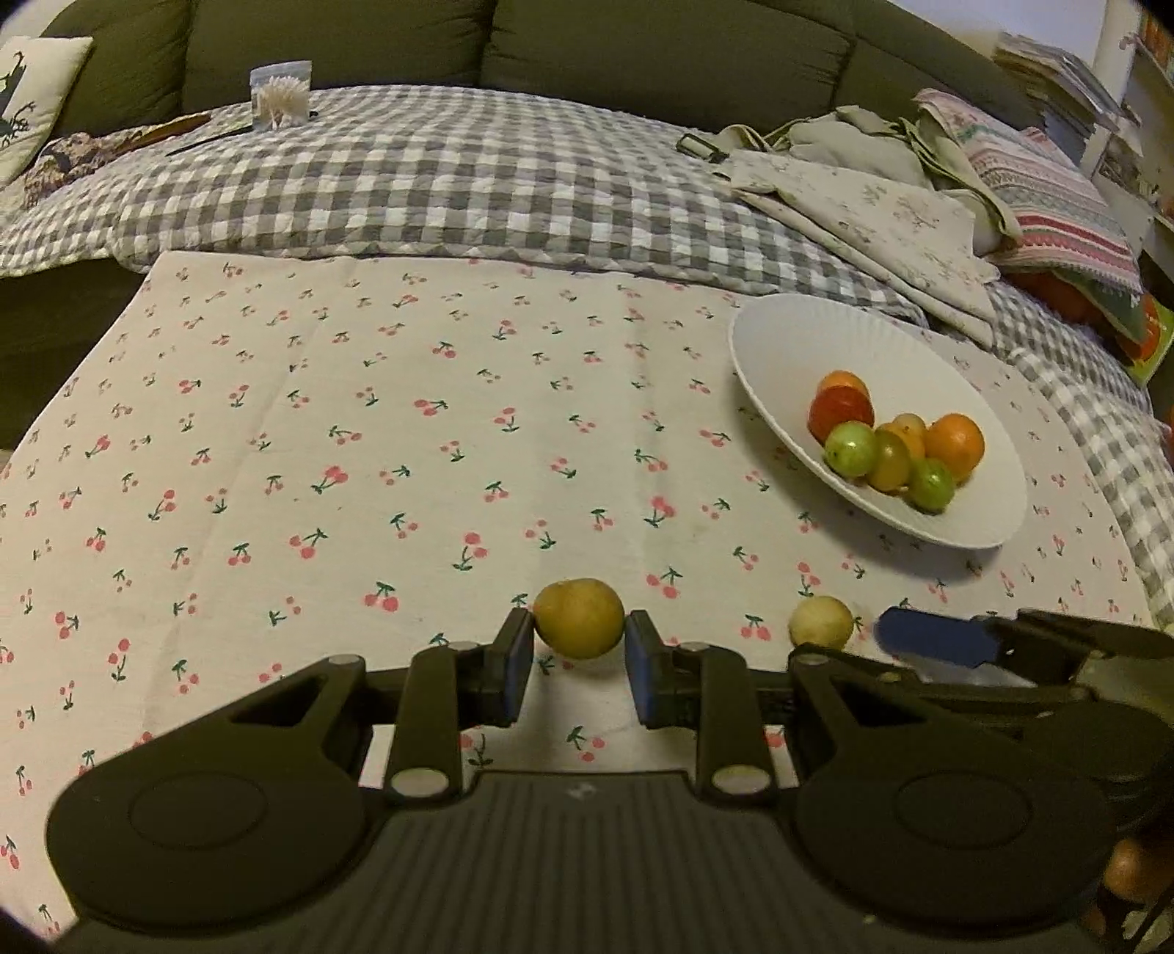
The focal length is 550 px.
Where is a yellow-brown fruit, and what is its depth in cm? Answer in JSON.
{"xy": [578, 617], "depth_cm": 15.1}
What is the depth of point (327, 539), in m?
0.21
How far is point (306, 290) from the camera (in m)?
0.33
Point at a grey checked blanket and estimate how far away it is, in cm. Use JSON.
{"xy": [441, 177], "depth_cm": 36.1}
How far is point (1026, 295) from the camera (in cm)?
51.7
